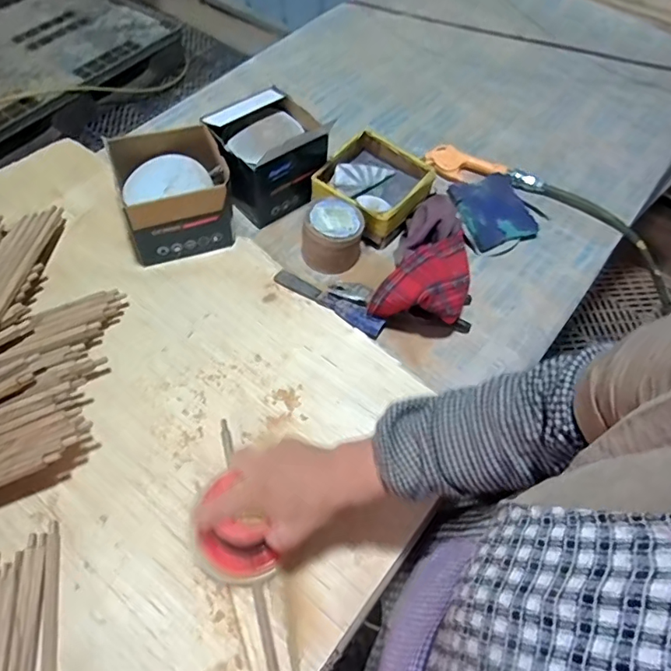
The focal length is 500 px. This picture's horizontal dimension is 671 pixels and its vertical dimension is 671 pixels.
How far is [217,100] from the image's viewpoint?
868 millimetres

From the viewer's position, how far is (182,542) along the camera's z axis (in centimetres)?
51.6

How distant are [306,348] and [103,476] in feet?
0.893

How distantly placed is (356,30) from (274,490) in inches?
37.82

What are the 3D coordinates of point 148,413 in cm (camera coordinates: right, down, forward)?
(-21.9, 9.2, 58.3)

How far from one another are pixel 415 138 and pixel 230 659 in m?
0.777

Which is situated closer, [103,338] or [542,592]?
[542,592]

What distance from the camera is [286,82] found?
0.910 meters

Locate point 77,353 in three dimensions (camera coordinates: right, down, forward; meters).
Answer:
(-0.307, 0.021, 0.593)

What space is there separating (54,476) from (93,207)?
399 mm

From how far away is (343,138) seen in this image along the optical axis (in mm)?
901

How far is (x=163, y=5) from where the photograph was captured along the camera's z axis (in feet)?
7.378

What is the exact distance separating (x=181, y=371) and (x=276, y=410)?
5.04 inches

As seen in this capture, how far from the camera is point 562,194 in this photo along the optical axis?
2.518ft

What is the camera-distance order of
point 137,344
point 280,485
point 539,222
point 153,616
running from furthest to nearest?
point 539,222, point 137,344, point 153,616, point 280,485

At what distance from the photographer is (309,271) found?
0.702 metres

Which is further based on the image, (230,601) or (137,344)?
(137,344)

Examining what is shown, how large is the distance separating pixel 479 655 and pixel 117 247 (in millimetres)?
654

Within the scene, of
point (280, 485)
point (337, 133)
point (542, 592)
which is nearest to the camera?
point (542, 592)

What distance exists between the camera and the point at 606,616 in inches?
7.57

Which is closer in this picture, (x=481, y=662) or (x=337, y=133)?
(x=481, y=662)

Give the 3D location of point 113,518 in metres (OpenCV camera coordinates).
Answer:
(-0.234, 0.193, 0.524)

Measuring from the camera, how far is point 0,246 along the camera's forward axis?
0.633 meters
